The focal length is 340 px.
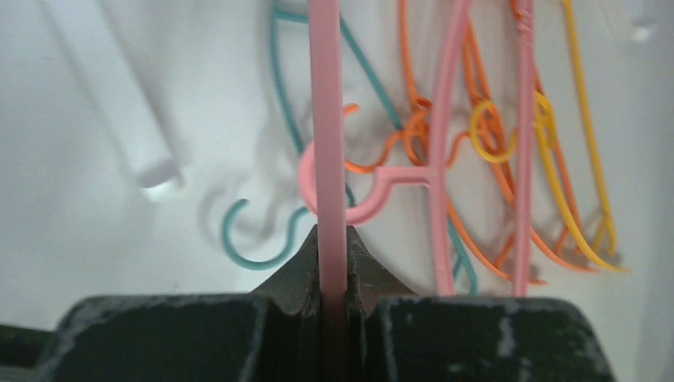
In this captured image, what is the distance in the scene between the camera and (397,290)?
8.7cm

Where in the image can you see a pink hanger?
(323, 98)

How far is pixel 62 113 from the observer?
0.828 ft

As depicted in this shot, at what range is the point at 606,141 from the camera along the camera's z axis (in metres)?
0.398

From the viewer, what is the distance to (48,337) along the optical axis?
9.90 inches

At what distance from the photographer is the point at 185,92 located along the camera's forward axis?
275 millimetres

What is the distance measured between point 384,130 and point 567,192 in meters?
0.227

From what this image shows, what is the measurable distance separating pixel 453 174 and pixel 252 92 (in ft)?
0.674

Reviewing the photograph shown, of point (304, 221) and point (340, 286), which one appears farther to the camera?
point (304, 221)

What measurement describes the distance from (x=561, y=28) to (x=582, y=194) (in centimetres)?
18.9

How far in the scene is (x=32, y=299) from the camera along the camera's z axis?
248 millimetres

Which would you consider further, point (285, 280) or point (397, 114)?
point (397, 114)

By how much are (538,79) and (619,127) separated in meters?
0.136

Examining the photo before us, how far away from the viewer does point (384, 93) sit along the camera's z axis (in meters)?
0.318

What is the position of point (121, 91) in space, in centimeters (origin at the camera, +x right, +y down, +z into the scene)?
(-16.0, -7.4, 24.9)

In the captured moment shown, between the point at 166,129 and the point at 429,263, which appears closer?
the point at 166,129

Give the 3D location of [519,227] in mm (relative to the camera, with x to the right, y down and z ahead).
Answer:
(179, 34, 337)

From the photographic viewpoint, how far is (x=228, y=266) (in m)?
0.284
